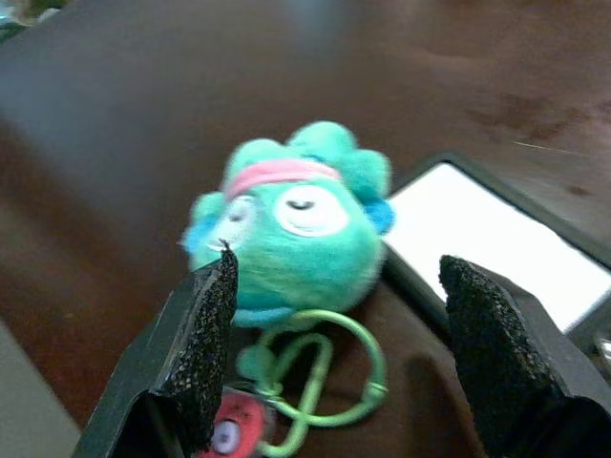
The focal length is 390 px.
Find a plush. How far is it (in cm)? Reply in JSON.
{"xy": [302, 214], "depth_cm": 12.1}
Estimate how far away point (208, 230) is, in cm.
13.4
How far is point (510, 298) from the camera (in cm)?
8.2
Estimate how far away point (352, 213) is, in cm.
12.4
